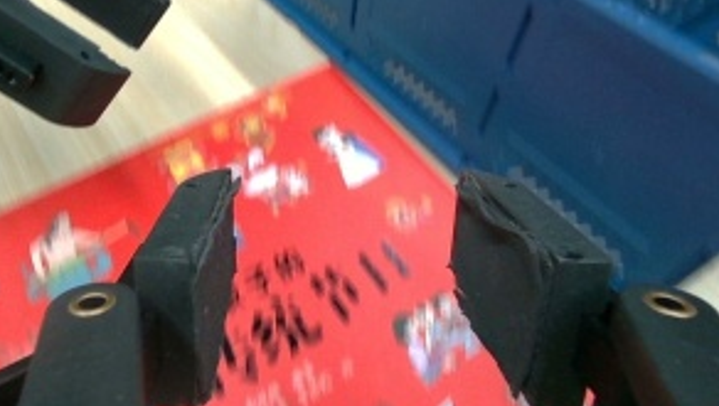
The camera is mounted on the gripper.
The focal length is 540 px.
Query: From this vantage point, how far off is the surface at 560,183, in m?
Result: ~0.201 metres
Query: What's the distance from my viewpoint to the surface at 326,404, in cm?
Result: ~15.3 centimetres
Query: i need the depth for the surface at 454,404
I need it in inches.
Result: ~6.1 inches
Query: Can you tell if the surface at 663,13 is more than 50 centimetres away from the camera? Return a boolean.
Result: false
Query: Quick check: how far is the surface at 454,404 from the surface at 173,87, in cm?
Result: ~18.8 centimetres
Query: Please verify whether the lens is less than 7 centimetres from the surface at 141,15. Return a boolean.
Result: false
